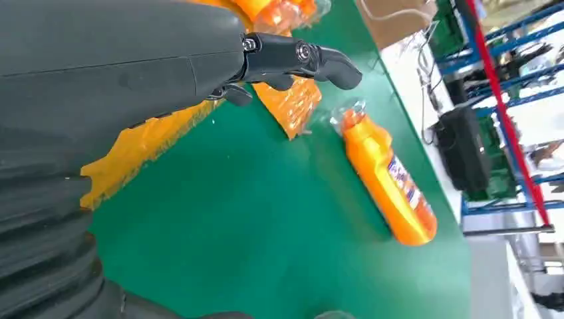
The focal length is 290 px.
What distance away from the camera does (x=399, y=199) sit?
469mm

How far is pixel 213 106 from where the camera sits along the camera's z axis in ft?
1.03
